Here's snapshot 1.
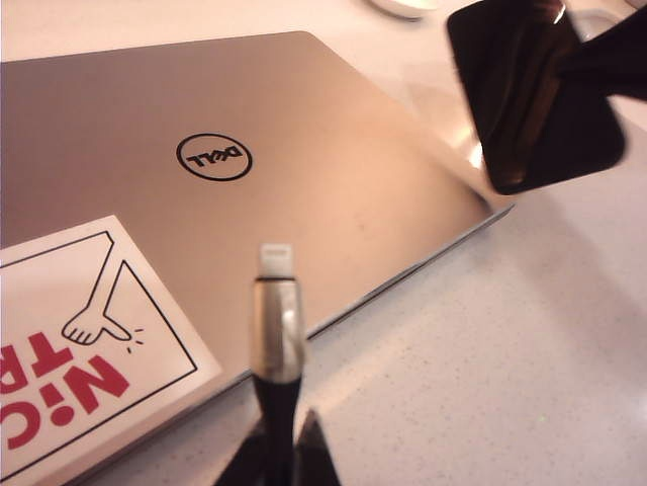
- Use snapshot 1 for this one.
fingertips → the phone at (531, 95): 28 cm
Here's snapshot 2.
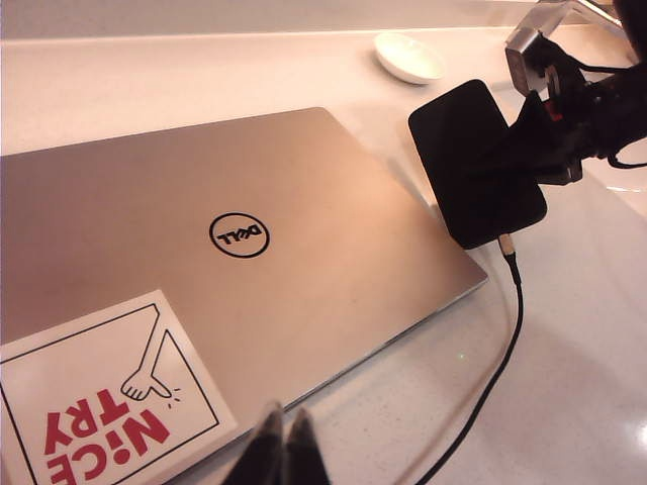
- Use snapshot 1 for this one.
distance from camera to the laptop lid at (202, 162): 25 cm
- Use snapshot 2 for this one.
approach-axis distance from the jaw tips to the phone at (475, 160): 33 cm
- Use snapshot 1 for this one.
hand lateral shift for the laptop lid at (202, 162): left: 6 cm
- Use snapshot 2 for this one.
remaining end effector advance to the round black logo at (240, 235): 21 cm
